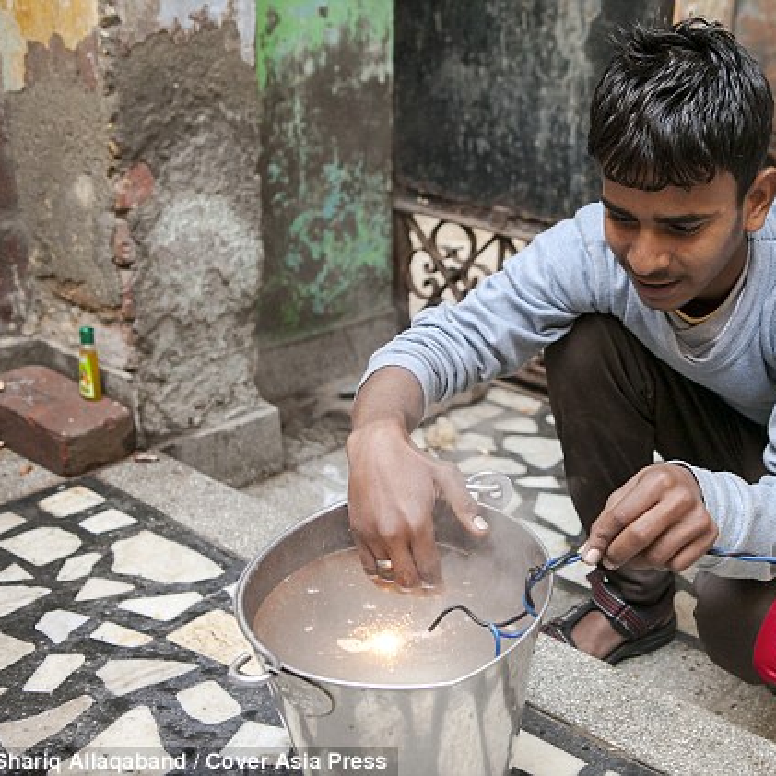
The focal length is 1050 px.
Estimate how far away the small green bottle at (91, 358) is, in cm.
276.4
